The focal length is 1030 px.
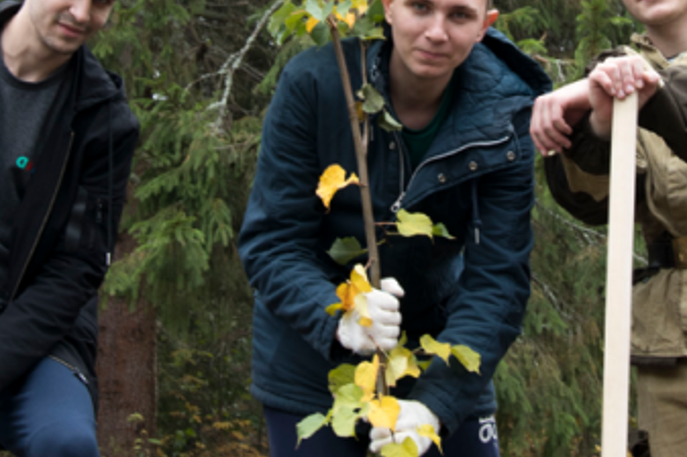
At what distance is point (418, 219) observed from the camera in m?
2.07

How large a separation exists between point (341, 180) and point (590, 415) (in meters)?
4.36

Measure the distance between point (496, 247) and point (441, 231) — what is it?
368 millimetres

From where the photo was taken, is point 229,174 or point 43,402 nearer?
point 43,402

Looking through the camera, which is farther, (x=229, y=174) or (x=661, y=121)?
(x=229, y=174)

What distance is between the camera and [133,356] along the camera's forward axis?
6920 millimetres

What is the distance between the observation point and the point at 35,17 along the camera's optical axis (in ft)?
9.15

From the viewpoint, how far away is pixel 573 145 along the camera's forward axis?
235cm

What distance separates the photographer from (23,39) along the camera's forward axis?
2865mm

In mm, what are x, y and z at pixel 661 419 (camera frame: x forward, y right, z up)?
(2516, 783, -469)

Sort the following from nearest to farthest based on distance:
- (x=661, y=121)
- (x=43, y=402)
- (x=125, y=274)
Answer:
1. (x=661, y=121)
2. (x=43, y=402)
3. (x=125, y=274)

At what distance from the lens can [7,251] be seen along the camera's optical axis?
9.16 ft

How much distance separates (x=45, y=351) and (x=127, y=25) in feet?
10.3

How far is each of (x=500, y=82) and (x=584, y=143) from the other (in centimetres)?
29

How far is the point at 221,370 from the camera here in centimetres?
979

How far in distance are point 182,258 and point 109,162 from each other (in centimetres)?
215

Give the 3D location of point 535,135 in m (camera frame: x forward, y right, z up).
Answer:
(2.29, 0.43, 0.21)

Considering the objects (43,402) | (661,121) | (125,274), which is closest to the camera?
(661,121)

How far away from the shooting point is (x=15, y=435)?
2.61 meters

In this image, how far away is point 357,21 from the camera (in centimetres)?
225

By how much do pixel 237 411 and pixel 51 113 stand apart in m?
7.48

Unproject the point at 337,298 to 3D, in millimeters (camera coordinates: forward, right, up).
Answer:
(2287, -13, -156)
